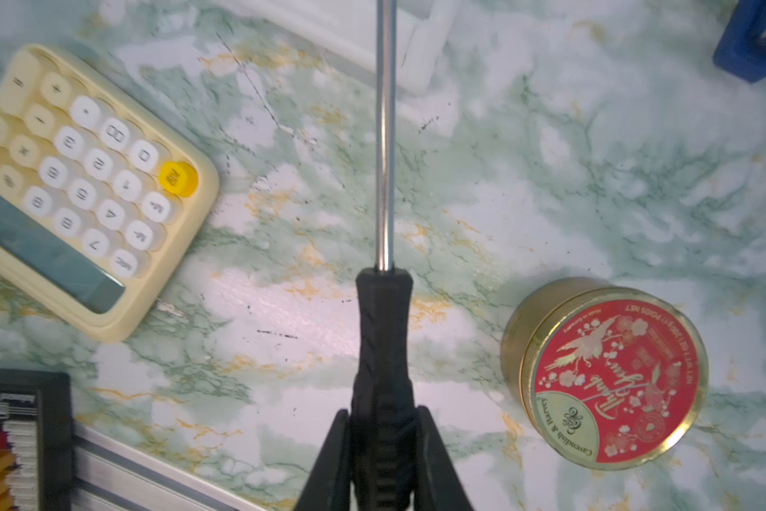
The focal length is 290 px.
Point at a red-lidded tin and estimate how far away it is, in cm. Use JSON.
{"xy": [605, 374], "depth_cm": 16.2}
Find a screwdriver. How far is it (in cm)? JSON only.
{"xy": [381, 328], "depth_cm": 7.6}
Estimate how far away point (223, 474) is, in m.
0.21
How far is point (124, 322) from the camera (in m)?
0.18
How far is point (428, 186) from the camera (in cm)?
18.7
